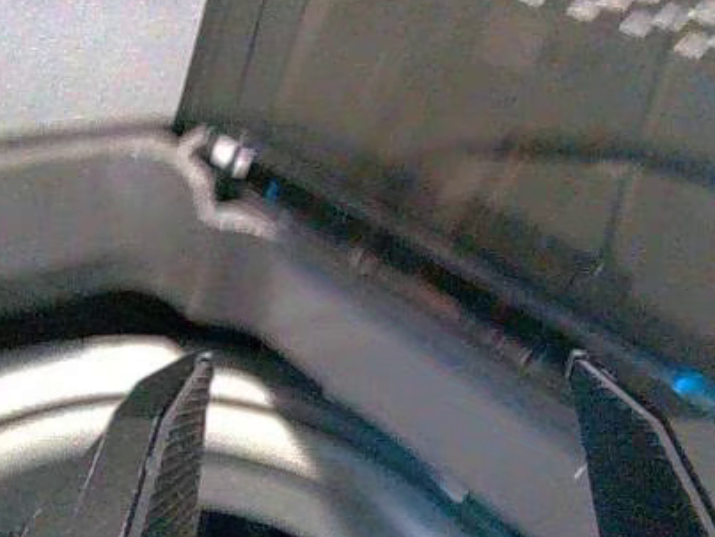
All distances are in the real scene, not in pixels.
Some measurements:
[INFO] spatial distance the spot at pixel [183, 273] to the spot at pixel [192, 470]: 32.9 centimetres.
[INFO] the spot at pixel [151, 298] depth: 41.2 centimetres.
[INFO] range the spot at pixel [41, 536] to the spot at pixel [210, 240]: 33.8 centimetres.
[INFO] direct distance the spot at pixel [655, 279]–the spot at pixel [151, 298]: 26.6 centimetres.
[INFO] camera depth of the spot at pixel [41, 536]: 7.1 centimetres.
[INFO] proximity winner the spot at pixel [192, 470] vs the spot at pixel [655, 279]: The spot at pixel [192, 470].
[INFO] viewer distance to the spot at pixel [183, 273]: 41.2 centimetres.
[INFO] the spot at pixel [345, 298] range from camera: 36.8 centimetres.
